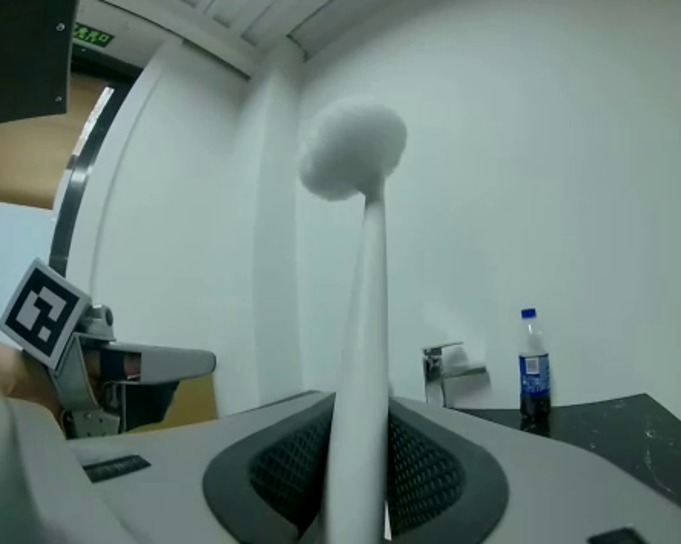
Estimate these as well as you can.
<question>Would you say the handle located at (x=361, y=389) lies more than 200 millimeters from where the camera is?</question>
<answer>no</answer>
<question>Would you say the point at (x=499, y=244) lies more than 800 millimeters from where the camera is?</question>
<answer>no</answer>
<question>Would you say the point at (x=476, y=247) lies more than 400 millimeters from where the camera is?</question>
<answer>yes</answer>
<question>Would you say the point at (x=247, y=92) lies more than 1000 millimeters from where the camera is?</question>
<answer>yes</answer>
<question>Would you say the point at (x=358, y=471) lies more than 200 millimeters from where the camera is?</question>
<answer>no</answer>
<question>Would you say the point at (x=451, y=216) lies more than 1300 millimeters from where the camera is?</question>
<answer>no</answer>
